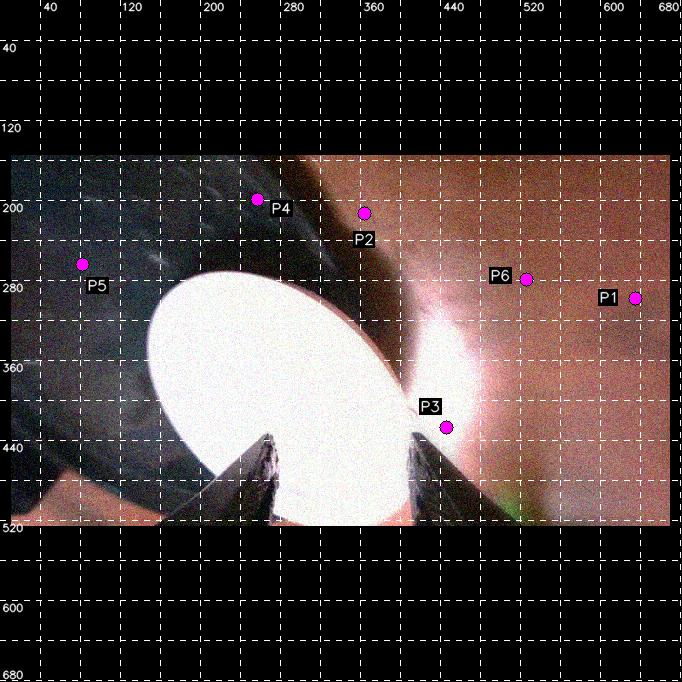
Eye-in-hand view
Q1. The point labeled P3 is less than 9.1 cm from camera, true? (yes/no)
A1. no

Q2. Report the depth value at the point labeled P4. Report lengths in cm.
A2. around 18 cm

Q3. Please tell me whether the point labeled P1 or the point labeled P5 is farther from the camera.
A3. the point labeled P5

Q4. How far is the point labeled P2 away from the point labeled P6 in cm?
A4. around 9 cm

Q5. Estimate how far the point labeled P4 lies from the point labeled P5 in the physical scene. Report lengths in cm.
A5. around 14 cm

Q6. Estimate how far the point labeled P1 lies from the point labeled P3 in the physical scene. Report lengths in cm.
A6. around 12 cm

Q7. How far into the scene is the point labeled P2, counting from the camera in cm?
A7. around 17 cm

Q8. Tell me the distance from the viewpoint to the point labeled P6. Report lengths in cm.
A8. around 17 cm

